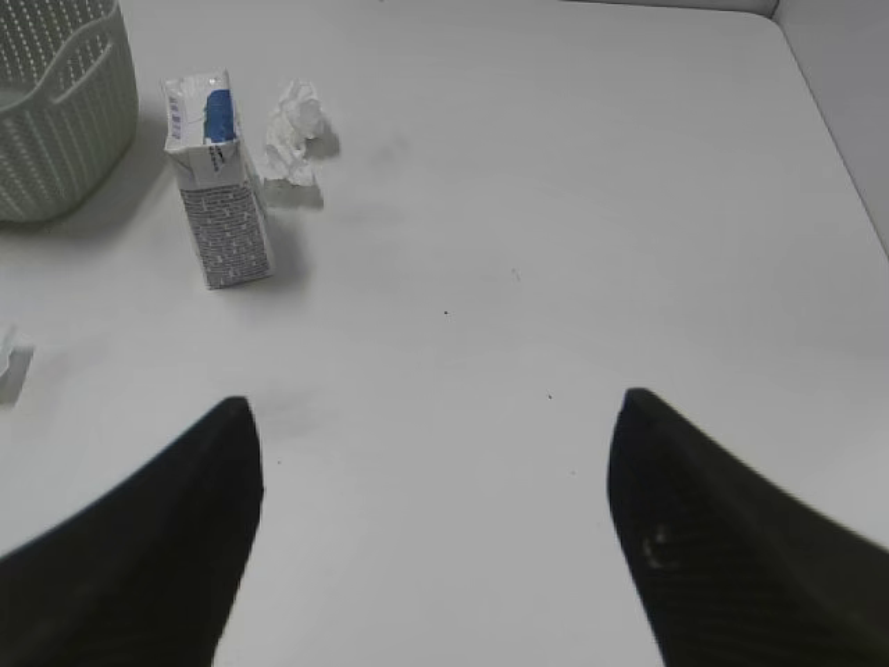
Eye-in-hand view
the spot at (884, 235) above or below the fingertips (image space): Above.
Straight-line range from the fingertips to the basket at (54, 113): 34.0cm.
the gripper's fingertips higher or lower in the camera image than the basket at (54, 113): Lower.
